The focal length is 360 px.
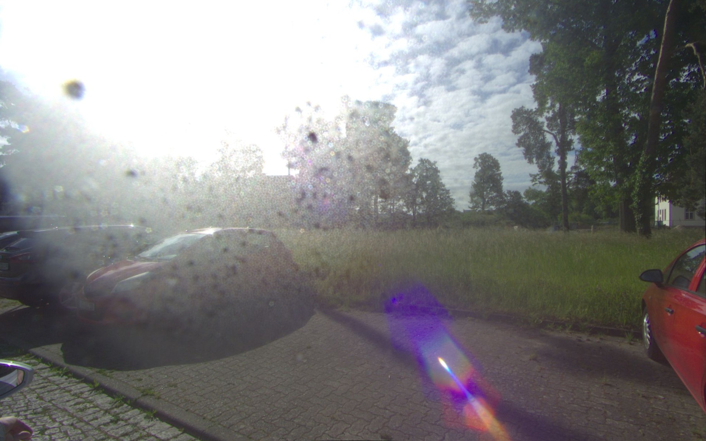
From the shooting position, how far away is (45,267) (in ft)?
20.8

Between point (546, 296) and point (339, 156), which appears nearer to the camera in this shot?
point (546, 296)

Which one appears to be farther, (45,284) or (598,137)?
(598,137)

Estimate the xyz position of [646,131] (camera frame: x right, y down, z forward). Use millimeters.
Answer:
(16394, -5188, 20212)

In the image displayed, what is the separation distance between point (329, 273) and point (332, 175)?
197 feet

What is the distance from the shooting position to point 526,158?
42.3 meters

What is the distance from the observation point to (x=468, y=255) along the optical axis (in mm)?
7149

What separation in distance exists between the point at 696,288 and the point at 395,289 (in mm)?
4476

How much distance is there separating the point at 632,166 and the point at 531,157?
20527 mm

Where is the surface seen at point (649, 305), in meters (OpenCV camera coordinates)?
(3.58, 0.91, 4.36)

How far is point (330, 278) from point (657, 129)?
20.1 m

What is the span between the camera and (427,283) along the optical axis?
23.4 feet

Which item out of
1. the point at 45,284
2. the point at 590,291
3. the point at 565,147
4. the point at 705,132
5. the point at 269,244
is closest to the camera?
the point at 590,291

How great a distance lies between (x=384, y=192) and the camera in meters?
59.8

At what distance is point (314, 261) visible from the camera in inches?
377

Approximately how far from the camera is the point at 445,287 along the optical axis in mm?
6771

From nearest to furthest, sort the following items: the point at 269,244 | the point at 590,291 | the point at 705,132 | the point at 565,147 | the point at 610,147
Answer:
the point at 590,291 < the point at 269,244 < the point at 705,132 < the point at 610,147 < the point at 565,147

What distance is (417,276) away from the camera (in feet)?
23.3

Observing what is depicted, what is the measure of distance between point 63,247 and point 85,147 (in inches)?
1750

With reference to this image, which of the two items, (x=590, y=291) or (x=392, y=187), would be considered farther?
(x=392, y=187)

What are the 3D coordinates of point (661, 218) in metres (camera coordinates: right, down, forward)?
(68.05, -1.77, 79.66)

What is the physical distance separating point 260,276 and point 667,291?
19.6ft

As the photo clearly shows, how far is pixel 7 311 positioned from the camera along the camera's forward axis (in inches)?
270
